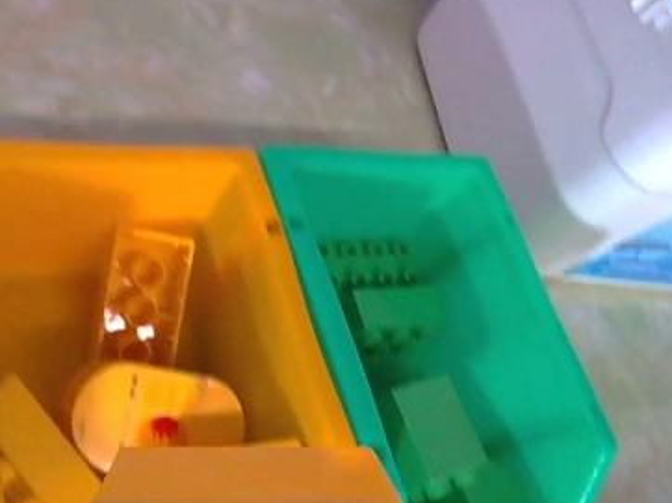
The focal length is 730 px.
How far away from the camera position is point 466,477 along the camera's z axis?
0.940 feet

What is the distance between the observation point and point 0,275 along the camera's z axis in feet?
0.907

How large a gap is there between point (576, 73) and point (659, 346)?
7.97 inches

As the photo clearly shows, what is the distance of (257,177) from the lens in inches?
10.88

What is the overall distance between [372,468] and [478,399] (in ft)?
0.891

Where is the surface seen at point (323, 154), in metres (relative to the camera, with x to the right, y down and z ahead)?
(-0.006, -0.038, 0.298)

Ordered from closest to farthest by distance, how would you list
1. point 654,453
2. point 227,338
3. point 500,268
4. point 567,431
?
point 227,338 → point 567,431 → point 500,268 → point 654,453

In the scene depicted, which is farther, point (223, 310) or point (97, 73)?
point (97, 73)

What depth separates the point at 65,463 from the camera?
0.744ft

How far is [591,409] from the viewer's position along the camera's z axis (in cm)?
30.4

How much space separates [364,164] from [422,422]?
0.107 meters

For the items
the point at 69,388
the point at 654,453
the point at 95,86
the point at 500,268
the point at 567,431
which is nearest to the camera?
the point at 69,388

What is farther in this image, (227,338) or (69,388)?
(227,338)

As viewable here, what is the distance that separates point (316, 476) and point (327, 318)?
0.178m

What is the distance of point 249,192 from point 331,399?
83 millimetres

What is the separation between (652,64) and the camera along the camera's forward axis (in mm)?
334

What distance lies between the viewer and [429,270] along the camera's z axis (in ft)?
1.215

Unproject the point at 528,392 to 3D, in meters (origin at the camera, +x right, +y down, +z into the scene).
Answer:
(0.082, 0.061, 0.323)

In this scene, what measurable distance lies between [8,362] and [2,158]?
0.279ft

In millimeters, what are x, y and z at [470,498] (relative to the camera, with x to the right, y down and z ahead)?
(56, 103, 306)

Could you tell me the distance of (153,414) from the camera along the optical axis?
0.245 metres

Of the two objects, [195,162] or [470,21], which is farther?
[470,21]

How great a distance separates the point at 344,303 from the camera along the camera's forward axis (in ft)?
1.094
